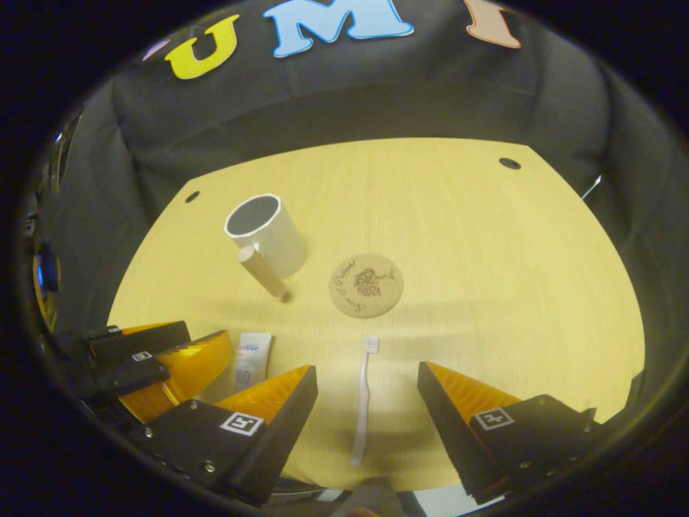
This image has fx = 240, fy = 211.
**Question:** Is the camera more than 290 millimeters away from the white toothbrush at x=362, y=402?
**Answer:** no

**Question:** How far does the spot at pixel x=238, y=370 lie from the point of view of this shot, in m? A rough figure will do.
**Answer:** That's 0.19 meters.

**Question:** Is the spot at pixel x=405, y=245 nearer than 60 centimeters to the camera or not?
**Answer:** yes

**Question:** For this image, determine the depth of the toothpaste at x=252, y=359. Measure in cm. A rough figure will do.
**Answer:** 20 centimeters.

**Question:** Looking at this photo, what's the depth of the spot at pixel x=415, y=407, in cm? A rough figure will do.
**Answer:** 16 centimeters.

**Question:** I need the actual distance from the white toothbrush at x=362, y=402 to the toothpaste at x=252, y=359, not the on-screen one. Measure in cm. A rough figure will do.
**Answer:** They're about 12 centimeters apart.

